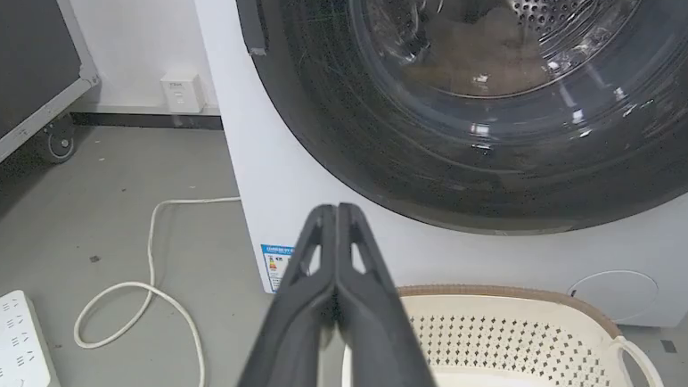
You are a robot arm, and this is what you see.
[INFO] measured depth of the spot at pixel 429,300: 55 centimetres
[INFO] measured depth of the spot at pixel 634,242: 52 centimetres
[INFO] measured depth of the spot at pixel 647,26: 38 centimetres
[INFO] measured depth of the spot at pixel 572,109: 43 centimetres
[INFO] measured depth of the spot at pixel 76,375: 64 centimetres
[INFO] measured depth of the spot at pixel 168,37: 106 centimetres
